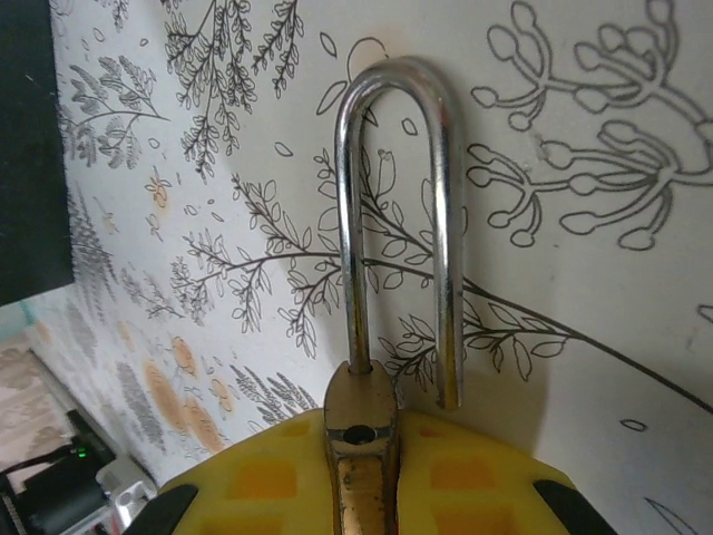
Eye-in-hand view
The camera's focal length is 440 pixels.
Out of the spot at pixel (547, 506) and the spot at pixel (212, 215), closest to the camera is the spot at pixel (547, 506).
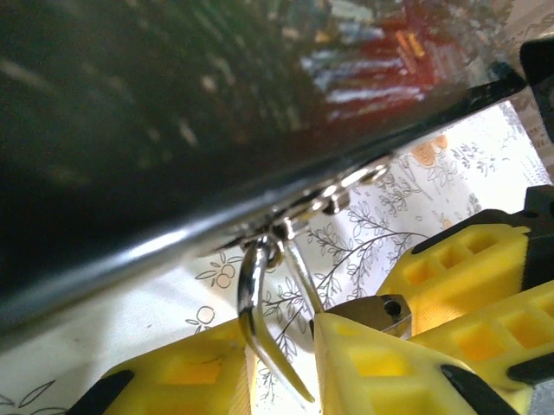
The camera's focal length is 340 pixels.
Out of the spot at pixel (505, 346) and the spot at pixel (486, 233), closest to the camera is the spot at pixel (505, 346).
